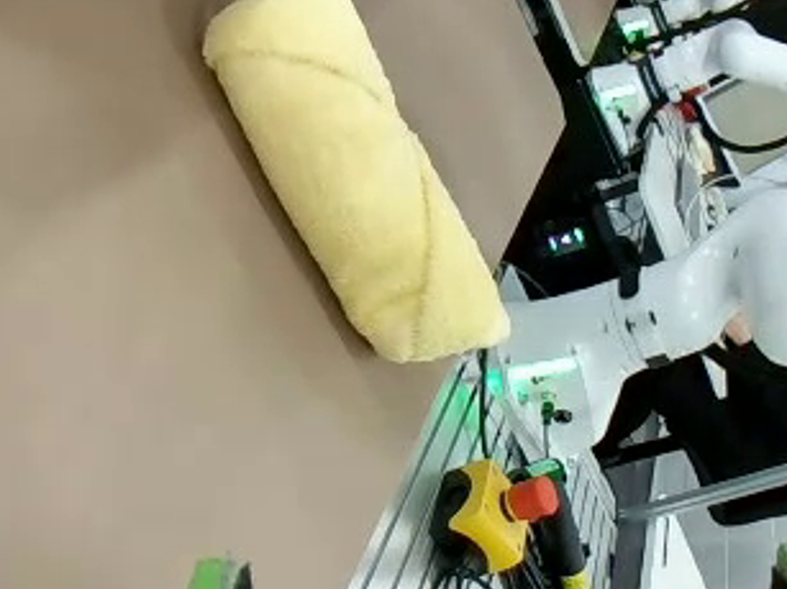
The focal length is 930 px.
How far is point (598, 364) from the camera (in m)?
1.032
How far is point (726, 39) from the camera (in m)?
2.017
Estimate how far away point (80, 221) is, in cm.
33.6
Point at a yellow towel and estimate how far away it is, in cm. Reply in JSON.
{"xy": [355, 162], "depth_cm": 45.1}
